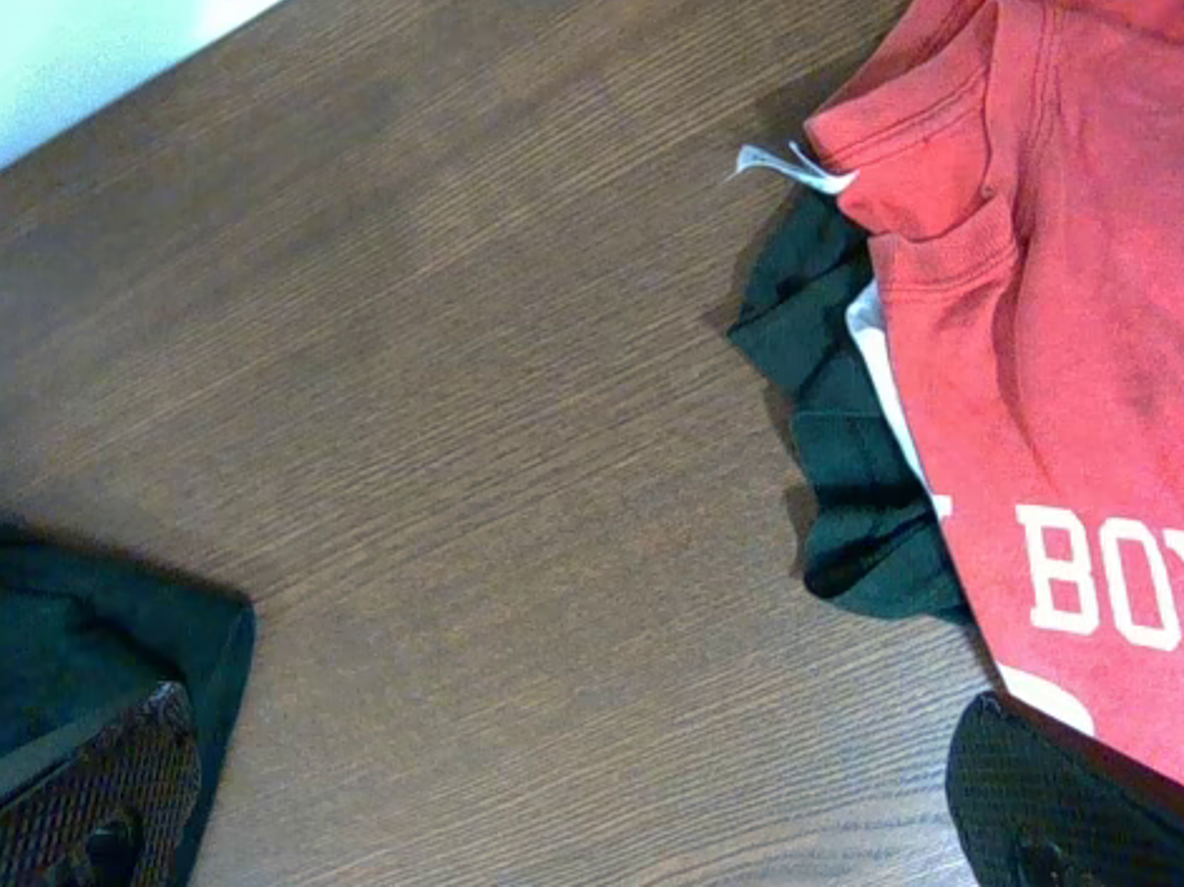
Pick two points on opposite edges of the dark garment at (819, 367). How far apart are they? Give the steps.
Real size: about 14.9 cm
Endpoints: (781, 224), (887, 617)
Size in the image = sqrt((887 - 781)^2 + (617 - 224)^2) = 407 px
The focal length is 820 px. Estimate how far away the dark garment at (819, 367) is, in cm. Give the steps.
Depth = focal length * real size / size in the image = 820 * 14.9 / 407 = 30.0 cm
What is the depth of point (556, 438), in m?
0.324
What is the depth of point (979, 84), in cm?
28.1
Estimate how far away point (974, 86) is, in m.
0.281
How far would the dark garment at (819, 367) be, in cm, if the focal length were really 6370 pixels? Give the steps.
Depth = focal length * real size / size in the image = 6370 * 14.9 / 407 = 233.2 cm
